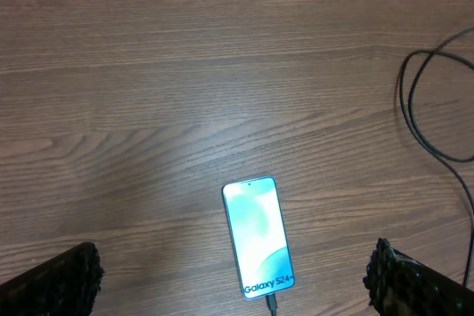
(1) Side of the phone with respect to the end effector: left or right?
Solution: right
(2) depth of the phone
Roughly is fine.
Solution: about 39 cm
